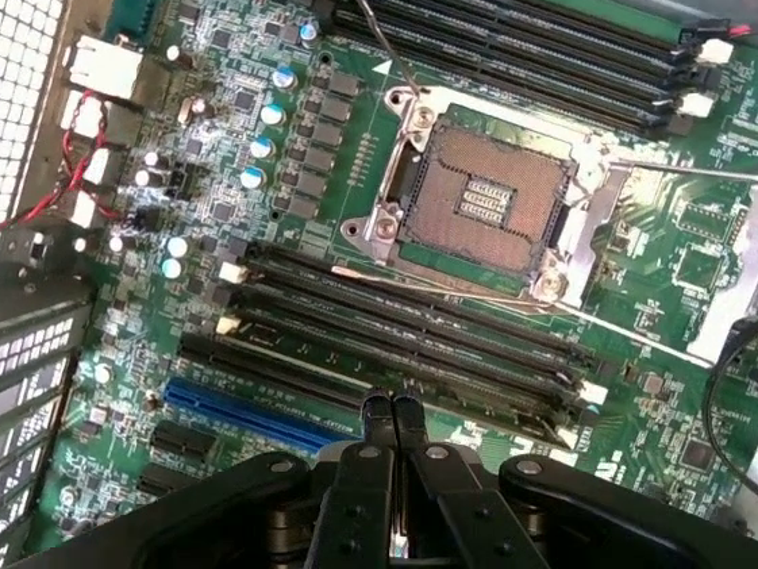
* **gripper opening for the empty processor socket seen at (489, 198):** 5.8 centimetres
* **measured depth of the empty processor socket seen at (489, 198):** 21.6 centimetres
